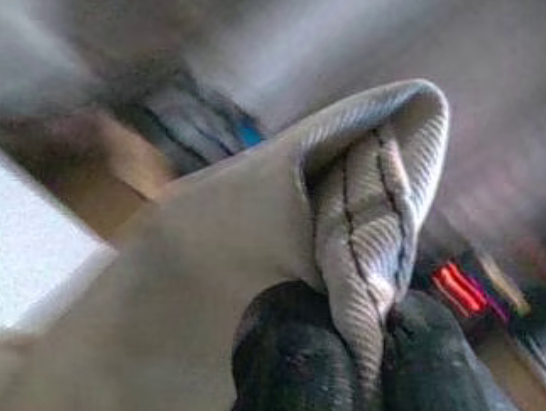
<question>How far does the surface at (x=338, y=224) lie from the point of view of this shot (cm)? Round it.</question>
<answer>9 cm</answer>
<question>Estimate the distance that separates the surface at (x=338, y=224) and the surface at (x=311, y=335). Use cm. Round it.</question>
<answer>2 cm</answer>
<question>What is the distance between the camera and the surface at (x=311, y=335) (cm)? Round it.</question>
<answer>7 cm</answer>
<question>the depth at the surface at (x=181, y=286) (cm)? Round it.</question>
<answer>11 cm</answer>
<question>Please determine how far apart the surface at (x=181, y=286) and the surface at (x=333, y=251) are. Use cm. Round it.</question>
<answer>4 cm</answer>
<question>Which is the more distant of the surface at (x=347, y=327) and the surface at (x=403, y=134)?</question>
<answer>the surface at (x=403, y=134)</answer>
